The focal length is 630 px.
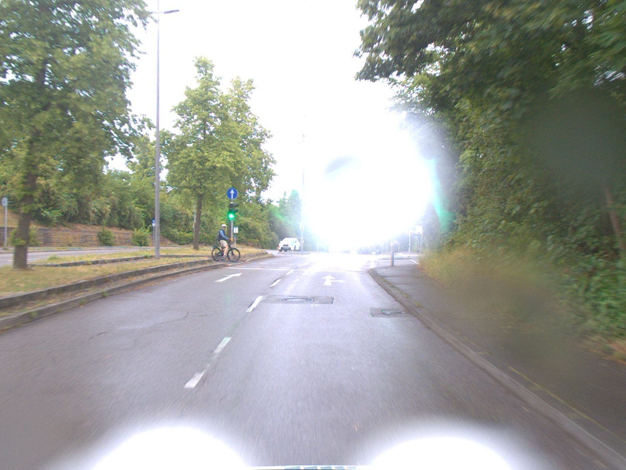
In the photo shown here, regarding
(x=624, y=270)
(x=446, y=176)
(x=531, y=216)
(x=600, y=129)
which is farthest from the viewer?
(x=446, y=176)

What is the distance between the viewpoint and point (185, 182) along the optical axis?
34923 millimetres

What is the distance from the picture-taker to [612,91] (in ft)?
28.2

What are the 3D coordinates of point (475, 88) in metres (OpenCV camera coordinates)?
(2.87, -2.47, 11.21)

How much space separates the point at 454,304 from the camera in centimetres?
1250

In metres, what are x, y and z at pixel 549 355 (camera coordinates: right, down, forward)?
(2.63, 1.28, 7.09)

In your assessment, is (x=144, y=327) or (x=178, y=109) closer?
(x=144, y=327)

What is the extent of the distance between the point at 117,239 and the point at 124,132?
4390cm

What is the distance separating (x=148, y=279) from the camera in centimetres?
1771

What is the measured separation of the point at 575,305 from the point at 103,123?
11.1 metres

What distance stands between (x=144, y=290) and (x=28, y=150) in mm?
4319

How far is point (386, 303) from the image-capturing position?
14.2m

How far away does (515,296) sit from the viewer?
36.4ft

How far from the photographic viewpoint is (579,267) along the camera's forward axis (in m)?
10.0

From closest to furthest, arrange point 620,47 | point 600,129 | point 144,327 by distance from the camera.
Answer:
point 620,47
point 144,327
point 600,129

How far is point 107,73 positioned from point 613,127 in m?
10.7

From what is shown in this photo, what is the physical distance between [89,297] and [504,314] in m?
7.95

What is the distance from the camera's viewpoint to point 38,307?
10.6 metres

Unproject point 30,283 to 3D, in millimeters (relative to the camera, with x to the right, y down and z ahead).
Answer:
(-5950, 980, 13200)

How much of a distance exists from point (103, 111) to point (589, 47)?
1021cm

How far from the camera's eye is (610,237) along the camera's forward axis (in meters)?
10.7

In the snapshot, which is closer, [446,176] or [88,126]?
[88,126]
